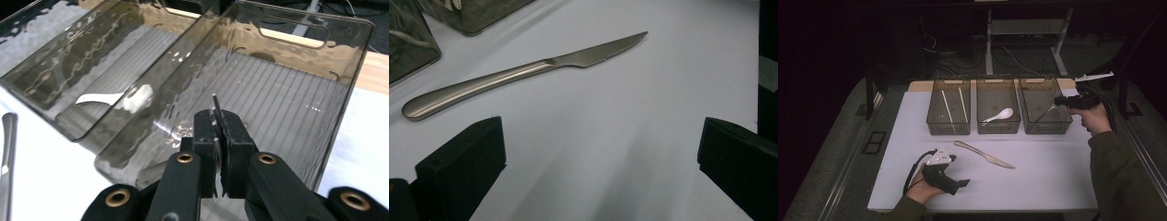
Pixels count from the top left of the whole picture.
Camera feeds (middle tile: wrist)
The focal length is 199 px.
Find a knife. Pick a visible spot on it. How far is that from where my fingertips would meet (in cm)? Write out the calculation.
Where the fingertips would meet: at (601, 121), depth ≈ 11.2 cm
Knife: at (504, 78), depth ≈ 16.2 cm
Ahead = object depth - fingertip depth = 16.2 - 11.2 = 5.0 cm
Right of the fingertips ≈ -7.5 cm
Down from the fingertips ≈ -3.2 cm
Distance = √(ahead² + right² + down²) = √(5.0² + (-7.5)² + (-3.2)²) = 9.6 cm
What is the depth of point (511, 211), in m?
0.110
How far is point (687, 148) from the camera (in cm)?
14.8
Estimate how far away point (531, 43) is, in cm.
19.8
